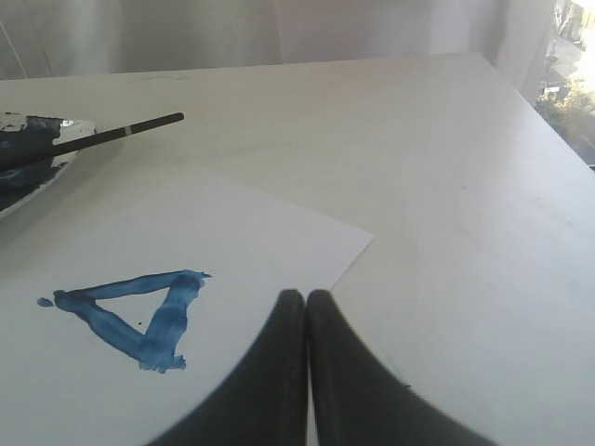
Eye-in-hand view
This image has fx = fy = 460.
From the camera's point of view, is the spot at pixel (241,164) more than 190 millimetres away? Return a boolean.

True

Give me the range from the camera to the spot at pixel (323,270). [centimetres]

Around 33.9 centimetres.

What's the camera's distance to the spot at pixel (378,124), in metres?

Around 0.529 metres.

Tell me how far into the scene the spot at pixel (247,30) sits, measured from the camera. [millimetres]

Around 748 millimetres.

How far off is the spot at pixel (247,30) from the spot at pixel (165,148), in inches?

Around 13.1 inches.

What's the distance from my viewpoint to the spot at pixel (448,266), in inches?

Around 13.3 inches.

